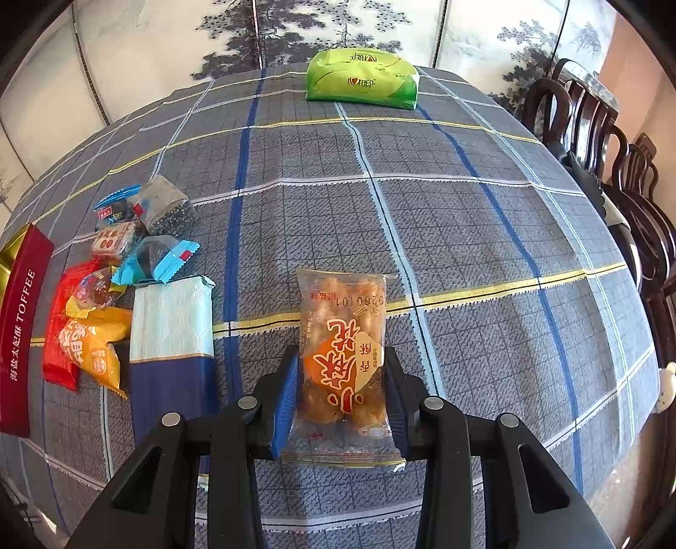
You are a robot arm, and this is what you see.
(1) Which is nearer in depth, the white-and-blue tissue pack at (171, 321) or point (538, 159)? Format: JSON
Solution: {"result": "white-and-blue tissue pack at (171, 321)"}
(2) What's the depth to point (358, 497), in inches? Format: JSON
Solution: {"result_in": 3.7}
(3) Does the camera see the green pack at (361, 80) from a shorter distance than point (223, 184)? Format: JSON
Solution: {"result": false}
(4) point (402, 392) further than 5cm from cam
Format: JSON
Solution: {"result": true}
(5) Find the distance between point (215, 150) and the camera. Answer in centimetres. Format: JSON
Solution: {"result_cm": 21.2}
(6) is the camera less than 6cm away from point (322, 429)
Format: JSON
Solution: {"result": false}
